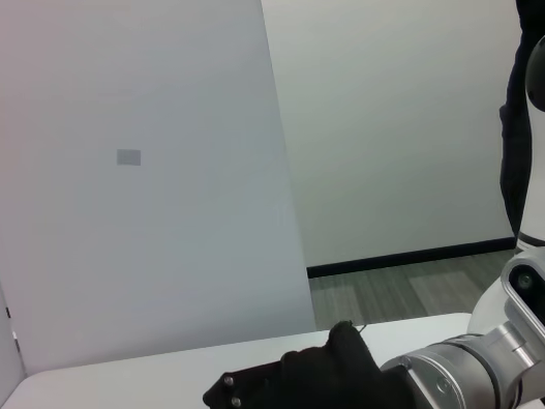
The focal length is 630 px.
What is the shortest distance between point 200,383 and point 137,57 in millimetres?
395

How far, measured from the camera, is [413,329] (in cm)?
77.5

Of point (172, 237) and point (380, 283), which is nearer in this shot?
point (172, 237)

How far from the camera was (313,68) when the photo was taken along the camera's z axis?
2392 mm

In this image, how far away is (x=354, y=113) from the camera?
2.46 m

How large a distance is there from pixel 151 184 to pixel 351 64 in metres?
1.73

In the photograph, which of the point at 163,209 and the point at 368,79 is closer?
the point at 163,209

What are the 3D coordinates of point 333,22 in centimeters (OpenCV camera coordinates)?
(22.5, -67.3, 233.8)

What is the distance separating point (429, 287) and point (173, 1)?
213.4 cm

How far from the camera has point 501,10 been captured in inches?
92.93

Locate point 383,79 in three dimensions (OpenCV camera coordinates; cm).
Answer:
(42.1, -47.8, 241.8)

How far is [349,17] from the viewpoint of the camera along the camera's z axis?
7.663ft

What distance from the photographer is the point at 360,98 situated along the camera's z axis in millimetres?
2440

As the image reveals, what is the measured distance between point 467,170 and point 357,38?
2.360ft

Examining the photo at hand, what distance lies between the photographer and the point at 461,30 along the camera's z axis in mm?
2375

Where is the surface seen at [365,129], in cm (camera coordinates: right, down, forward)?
(36.6, -29.4, 249.0)

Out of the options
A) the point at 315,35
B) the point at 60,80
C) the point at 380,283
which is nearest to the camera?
the point at 60,80

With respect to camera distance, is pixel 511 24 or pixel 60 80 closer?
pixel 60 80

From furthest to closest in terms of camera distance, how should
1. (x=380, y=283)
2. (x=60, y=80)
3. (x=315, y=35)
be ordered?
(x=380, y=283) > (x=315, y=35) > (x=60, y=80)

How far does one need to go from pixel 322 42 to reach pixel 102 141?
67.42 inches

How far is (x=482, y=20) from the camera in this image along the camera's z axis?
2366mm

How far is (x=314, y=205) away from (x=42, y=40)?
1.93 m

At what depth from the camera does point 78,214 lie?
797mm
